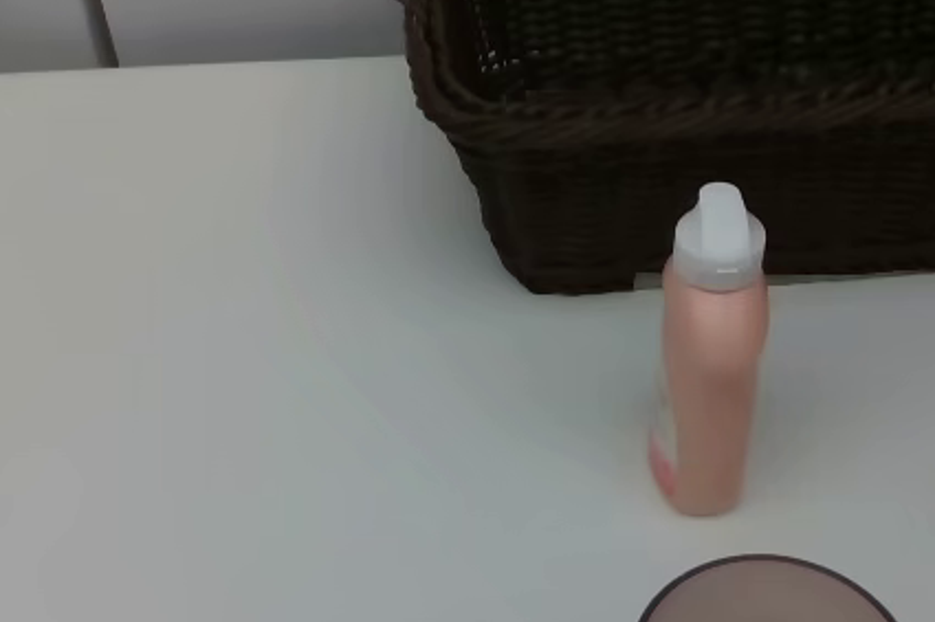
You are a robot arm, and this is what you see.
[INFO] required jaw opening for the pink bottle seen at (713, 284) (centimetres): 3.2
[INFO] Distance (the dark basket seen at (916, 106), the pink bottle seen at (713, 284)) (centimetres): 11.8
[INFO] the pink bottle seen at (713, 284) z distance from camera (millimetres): 407
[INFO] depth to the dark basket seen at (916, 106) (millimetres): 465
